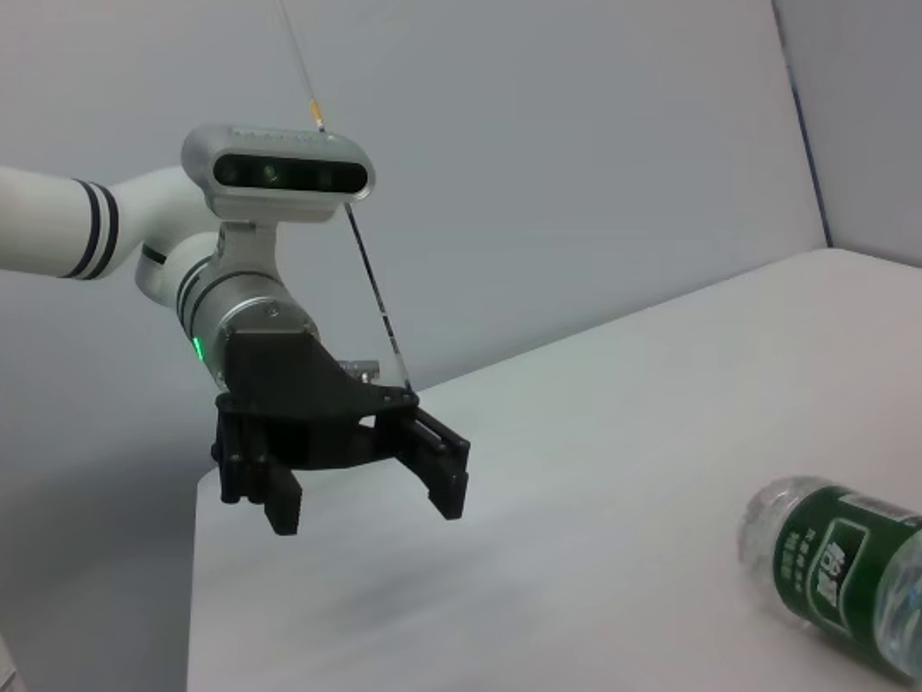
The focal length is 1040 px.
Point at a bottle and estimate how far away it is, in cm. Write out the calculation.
Position in the image: (828, 553)
Endpoints: (820, 627), (872, 498)
Apparent size = sqrt((872 - 820)^2 + (627 - 498)^2) = 139 px
Physical size: about 5.7 cm
Depth = focal length * physical size / apparent size = 1040 * 5.7 / 139 = 42.6 cm
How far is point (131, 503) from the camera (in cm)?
87.4
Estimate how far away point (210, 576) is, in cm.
69.5
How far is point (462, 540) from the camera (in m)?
0.63
